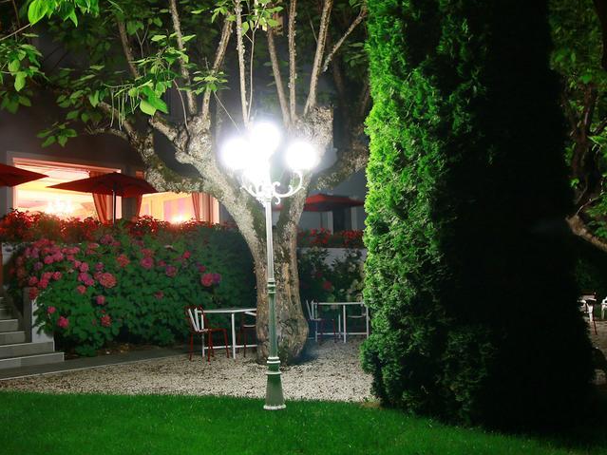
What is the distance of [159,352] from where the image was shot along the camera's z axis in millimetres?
10471

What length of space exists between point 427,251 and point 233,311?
5.35 m

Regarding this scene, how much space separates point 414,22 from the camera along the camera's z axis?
5677 mm

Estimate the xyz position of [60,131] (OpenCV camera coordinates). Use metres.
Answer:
(-3.78, -1.49, 9.74)

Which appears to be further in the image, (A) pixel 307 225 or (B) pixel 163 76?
(A) pixel 307 225

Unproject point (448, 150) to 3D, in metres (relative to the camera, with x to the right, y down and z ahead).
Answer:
(1.22, -0.65, 5.37)

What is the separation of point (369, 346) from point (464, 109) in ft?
7.56

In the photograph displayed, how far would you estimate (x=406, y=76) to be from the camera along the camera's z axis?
18.8ft

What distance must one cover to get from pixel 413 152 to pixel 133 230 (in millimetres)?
6974

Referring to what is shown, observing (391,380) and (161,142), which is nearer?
(391,380)

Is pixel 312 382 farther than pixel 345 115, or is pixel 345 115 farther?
pixel 345 115

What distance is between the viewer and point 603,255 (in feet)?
63.4

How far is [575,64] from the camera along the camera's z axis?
10.8 metres

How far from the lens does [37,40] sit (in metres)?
13.9

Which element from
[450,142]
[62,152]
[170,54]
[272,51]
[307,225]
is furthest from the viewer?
[307,225]

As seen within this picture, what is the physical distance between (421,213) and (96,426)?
337cm

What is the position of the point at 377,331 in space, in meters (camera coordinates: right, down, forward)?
(0.69, 0.97, 5.88)

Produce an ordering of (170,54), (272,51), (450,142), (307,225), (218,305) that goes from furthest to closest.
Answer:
(307,225) > (218,305) > (272,51) > (170,54) > (450,142)

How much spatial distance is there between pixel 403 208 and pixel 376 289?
0.80m

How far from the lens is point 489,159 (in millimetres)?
5166

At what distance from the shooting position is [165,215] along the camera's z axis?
57.8 ft

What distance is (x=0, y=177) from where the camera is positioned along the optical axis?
11.7m

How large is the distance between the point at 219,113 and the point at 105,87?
2.65 m
